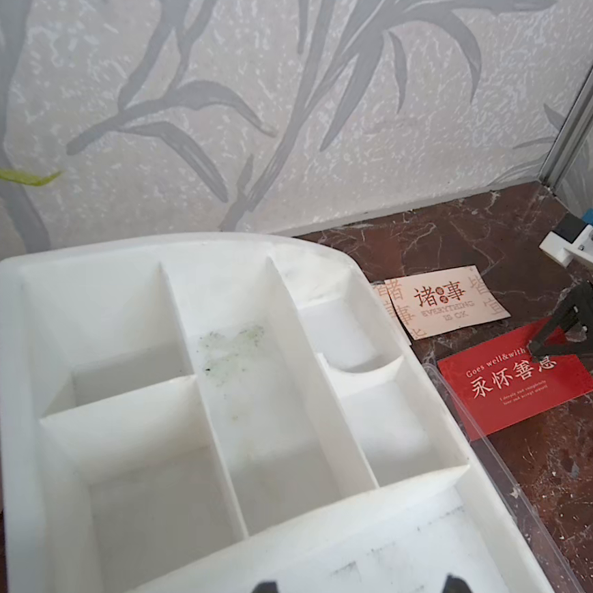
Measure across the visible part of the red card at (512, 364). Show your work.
Real size ≈ 9.6 cm
Opposite edges: (501, 336), (534, 415)
Size in pixels = √((534 - 501)² + (415 - 336)²) = 86 px
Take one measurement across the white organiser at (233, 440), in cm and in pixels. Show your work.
Real size ≈ 18.0 cm
Opposite edges: (6, 511), (494, 489)
Size in pixels = √((494 - 6)² + (511 - 489)²) = 488 px
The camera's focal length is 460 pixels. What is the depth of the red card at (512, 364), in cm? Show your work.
Distance from the camera = focal length × real size / size in pixels = 460 × 9.6 / 86 = 51.3 cm
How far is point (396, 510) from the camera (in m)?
0.207
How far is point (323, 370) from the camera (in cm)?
20.1
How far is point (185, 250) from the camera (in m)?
0.210
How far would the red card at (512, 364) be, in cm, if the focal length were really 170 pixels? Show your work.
Distance from the camera = focal length × real size / size in pixels = 170 × 9.6 / 86 = 19.0 cm
